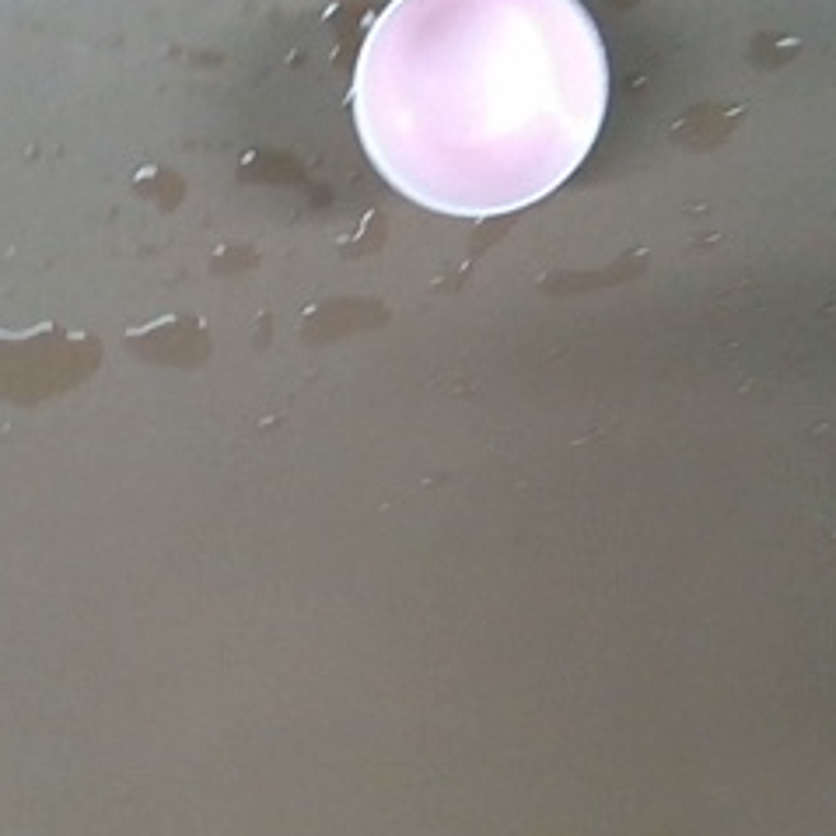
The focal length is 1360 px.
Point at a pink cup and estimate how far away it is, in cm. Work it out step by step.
Position in the image: (480, 85)
Edges: (362, 140), (600, 38)
Size in pixels = sqrt((600 - 362)^2 + (140 - 38)^2) = 259 px
Real size ≈ 7.9 cm
Depth = focal length * real size / size in pixels = 1360 * 7.9 / 259 = 41.5 cm
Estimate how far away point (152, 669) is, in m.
0.594
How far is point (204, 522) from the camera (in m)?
0.568
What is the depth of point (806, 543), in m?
0.564
